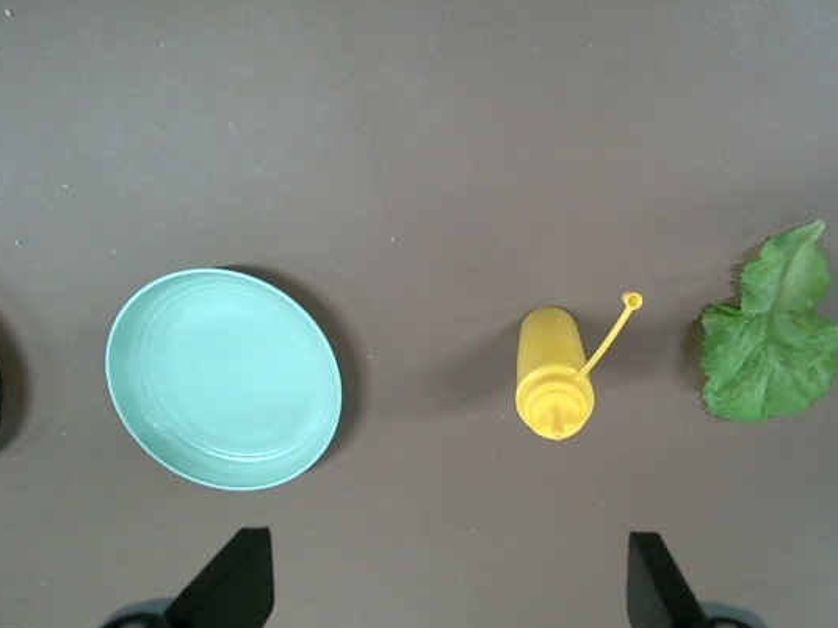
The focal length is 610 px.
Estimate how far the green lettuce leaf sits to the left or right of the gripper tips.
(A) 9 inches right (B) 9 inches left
(A) 9 inches right
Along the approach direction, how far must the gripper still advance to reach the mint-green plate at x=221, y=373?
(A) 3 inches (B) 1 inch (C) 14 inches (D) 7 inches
(C) 14 inches
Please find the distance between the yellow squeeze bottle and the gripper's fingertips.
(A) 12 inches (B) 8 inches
(B) 8 inches
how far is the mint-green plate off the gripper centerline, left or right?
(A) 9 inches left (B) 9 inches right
(A) 9 inches left
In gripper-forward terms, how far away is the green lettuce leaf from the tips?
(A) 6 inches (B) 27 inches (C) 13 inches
(C) 13 inches
